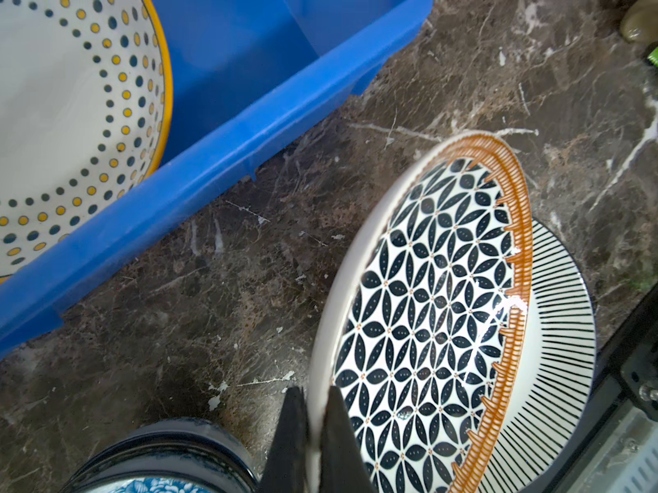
### what is distance of point (499, 266) to the camera
Tell me briefly.
19.6 cm.

### Checking: how far is point (355, 380) from my camera right now? Tell me briefly.
Approximately 13.7 cm.

### I want to know how far point (577, 290) is from the camera. Tell me briefly.
About 21.8 cm from the camera.

### How distant is point (337, 195) from point (355, 380)? Tell me briefly.
approx 12.8 cm

